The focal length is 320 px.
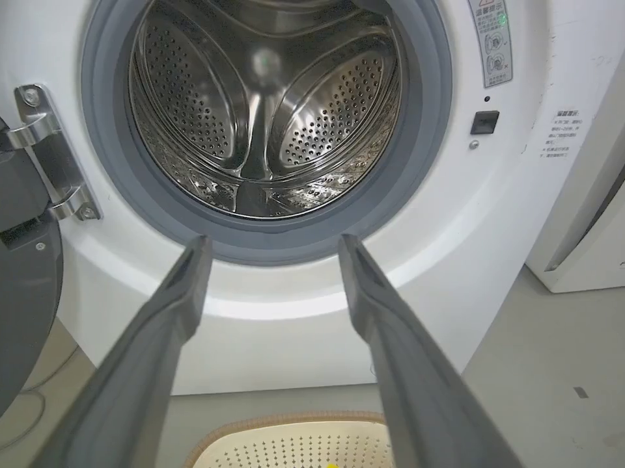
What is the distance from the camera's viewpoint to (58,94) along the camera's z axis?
0.824 feet

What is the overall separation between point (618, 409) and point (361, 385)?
44.1 cm

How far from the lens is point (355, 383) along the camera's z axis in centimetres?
57.0

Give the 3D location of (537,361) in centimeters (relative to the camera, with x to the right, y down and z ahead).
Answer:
(43.0, 24.5, 64.5)

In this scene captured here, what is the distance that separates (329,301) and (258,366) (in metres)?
0.18

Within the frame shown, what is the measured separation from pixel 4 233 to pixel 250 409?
464 mm

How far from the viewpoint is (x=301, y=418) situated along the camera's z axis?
16.23 inches

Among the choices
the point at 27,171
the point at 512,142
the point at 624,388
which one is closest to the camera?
the point at 27,171

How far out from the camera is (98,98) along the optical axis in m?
0.26

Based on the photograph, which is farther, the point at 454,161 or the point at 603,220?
the point at 603,220

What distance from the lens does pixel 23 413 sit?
53.2 cm

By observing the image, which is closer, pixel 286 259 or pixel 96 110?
pixel 96 110

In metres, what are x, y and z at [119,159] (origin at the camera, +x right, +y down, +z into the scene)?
(-0.192, -0.074, 0.293)

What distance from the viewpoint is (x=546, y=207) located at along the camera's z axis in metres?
0.36

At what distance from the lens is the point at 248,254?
388 millimetres

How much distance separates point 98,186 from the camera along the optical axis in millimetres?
309

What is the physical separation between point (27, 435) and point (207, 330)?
0.43 meters

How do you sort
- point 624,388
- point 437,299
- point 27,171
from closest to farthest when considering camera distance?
1. point 27,171
2. point 437,299
3. point 624,388

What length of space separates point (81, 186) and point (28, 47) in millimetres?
128

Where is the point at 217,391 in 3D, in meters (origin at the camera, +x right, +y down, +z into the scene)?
(-0.170, 0.280, 0.549)

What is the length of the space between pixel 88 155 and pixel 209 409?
1.548 feet

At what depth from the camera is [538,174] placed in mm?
337

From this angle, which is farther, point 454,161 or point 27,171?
point 454,161
